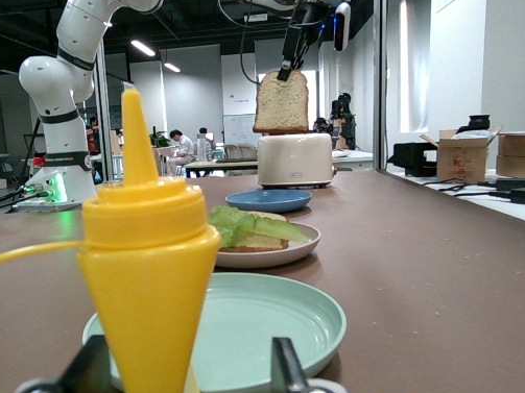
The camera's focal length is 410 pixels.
1. How much lateral travel brings the tool tip in line with the yellow squeeze bottle? In mm, please.
left: 9 millimeters
2. the depth at the yellow squeeze bottle? In mm, please.
approx. 108 millimeters
